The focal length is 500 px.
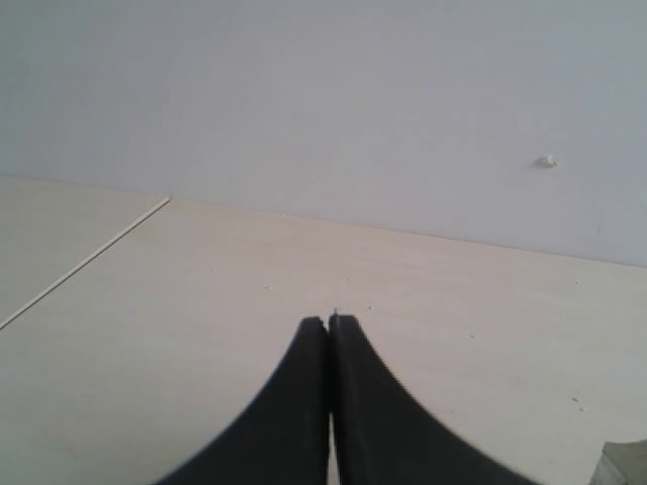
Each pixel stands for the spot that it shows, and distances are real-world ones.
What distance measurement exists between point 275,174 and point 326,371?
64.4 cm

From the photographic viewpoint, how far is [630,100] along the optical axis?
0.582 metres

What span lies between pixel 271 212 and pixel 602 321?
0.453m

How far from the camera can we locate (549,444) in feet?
1.262

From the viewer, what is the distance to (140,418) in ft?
1.254

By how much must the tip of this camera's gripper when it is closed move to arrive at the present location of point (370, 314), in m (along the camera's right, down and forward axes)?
(0.050, 0.069, 0.408)

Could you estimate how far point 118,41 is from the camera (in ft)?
2.233

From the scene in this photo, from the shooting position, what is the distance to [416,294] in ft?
1.875

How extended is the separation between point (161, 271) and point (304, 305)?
0.178 meters

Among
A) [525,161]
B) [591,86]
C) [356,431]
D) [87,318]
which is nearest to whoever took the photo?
[356,431]

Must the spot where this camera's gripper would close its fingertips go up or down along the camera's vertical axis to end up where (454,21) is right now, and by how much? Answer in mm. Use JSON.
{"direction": "up", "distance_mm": 262}

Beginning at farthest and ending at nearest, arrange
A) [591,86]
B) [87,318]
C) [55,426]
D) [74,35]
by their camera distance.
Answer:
[74,35], [591,86], [87,318], [55,426]

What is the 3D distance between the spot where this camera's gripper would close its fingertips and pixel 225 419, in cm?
30.4

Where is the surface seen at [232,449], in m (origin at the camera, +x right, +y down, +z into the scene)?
(-0.012, 0.031, 0.067)

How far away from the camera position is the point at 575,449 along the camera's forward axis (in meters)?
0.382

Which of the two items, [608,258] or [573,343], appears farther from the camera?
[608,258]

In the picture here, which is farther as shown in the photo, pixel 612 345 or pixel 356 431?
pixel 612 345

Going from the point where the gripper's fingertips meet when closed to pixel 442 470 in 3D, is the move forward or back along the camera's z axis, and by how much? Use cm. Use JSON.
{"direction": "back", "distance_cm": 6.0}

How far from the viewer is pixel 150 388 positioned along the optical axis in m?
0.412

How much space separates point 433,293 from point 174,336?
28.9 centimetres

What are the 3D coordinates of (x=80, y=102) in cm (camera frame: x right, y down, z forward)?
(-35.4, -17.2, 73.7)

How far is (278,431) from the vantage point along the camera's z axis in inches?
2.80

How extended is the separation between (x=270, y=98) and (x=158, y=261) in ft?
0.850

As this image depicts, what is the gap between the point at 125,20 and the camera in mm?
664

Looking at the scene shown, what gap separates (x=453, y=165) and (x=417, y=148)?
5.4 cm

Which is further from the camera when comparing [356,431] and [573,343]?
[573,343]

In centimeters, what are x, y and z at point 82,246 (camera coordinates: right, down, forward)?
(-29.8, 3.2, 62.5)
